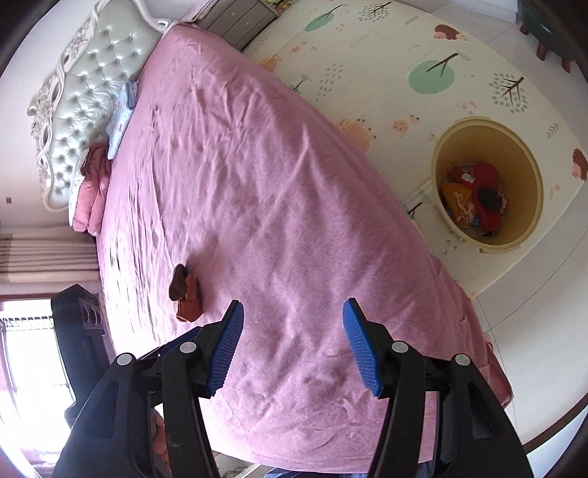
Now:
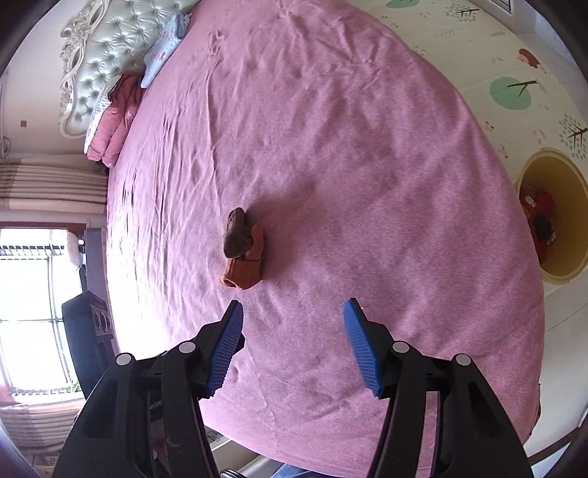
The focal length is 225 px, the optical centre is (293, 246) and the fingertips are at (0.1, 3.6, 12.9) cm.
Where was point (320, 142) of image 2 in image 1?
[214, 206]
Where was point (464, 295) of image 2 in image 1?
[322, 299]
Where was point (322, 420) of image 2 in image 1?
[265, 417]
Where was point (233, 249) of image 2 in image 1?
[175, 294]
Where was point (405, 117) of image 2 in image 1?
[261, 167]
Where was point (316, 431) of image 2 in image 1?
[265, 427]
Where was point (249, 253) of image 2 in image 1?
[187, 296]
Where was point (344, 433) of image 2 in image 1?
[281, 426]
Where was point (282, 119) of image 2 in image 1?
[194, 191]
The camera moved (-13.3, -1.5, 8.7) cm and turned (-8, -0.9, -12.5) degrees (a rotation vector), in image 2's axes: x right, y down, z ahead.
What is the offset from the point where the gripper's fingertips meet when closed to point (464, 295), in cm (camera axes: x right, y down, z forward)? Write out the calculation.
Same point in image 1: (322, 299)
Lens distortion: too large to triangulate
Estimated depth ≈ 16.1 cm
Right of the camera ≈ 15.9 cm
Down from the camera ≈ 4.5 cm
From the fingertips = (right, down, depth) − fingertips = (15.9, 4.5, 16.1) − (0.1, 3.6, 12.9) = (15.8, 0.9, 3.2) cm
Between the fingers? no
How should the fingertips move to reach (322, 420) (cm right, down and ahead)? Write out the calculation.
Same point in image 1: (265, 417)
Lens distortion: too large to triangulate
Estimated depth ≈ 23.6 cm
Right of the camera ≈ 3.9 cm
Down from the camera ≈ 23.4 cm
From the fingertips = (right, down, depth) − fingertips = (3.9, 23.4, 23.6) − (0.1, 3.6, 12.9) = (3.8, 19.8, 10.7) cm
Between the fingers? no
